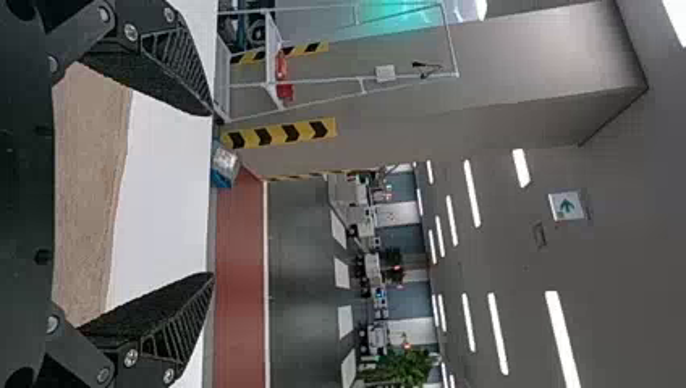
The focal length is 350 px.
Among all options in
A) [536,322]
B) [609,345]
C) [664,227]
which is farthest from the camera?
[536,322]

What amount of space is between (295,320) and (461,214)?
4.845 m

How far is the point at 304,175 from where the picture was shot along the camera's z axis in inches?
119.09

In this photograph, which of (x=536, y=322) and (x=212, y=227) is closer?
(x=212, y=227)

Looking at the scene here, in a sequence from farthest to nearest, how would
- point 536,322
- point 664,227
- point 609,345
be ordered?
point 536,322
point 609,345
point 664,227

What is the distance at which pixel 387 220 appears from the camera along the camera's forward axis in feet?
37.745

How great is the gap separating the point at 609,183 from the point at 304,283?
3347 mm

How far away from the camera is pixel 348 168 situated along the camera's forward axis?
2.966 m

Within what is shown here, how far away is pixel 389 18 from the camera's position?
2.419 metres

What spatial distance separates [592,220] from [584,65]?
1293 millimetres

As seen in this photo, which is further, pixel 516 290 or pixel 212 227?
pixel 516 290

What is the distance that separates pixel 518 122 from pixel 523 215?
2.208m

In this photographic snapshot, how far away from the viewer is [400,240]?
38.052 feet

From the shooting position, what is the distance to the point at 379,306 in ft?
36.505

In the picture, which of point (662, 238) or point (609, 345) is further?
point (609, 345)

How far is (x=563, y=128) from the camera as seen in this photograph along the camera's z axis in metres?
2.528

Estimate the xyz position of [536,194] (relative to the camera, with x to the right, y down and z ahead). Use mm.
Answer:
(2036, 25, 3785)

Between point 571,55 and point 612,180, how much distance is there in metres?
0.962

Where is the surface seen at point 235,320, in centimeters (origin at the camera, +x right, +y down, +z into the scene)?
(-80.2, 91.3, 248.5)

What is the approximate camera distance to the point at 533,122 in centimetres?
240.9

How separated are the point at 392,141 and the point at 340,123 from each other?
0.448 metres

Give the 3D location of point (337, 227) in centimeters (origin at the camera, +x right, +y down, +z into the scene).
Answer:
(-23.9, 75.5, 767.2)

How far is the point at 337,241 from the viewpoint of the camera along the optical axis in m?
7.444
